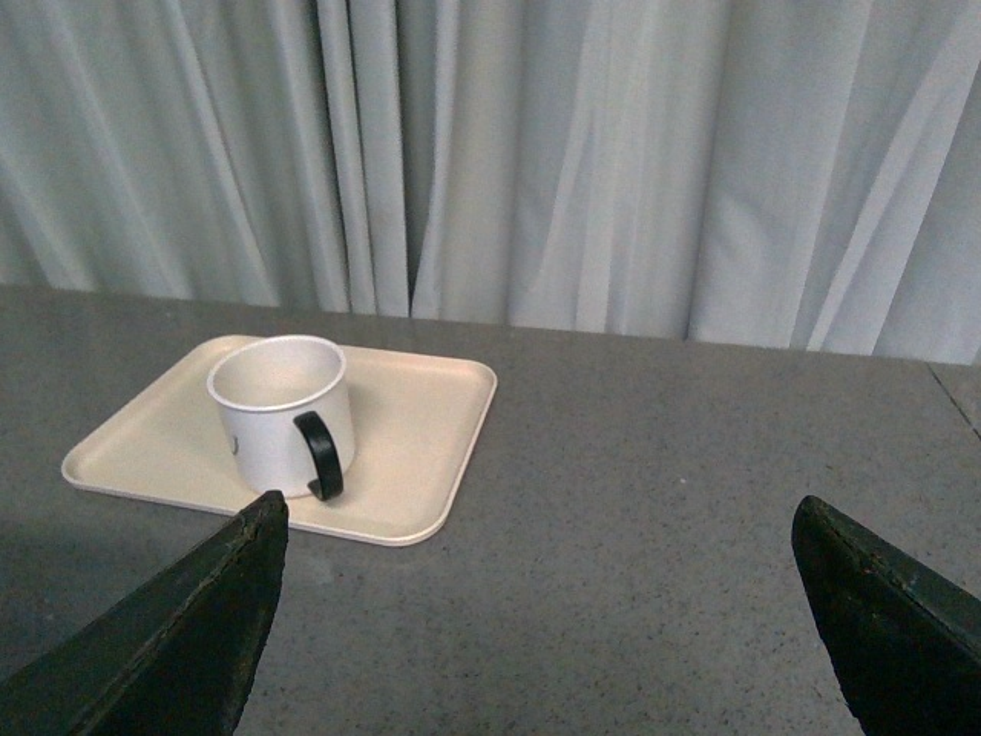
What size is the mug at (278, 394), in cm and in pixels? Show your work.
True size ≈ 11.8 cm
Edges: (272, 337), (290, 495)
Apparent size = √((290 - 272)² + (495 - 337)²) = 159 px
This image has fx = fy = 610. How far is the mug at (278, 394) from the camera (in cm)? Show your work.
Depth = focal length · true size / apparent size = 610 · 11.8 / 159 = 45.3 cm
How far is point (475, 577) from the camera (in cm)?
38.0
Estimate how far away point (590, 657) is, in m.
0.334
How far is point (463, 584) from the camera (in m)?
0.375
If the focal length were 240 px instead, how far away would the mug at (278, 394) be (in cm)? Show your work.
Depth = focal length · true size / apparent size = 240 · 11.8 / 159 = 17.8 cm
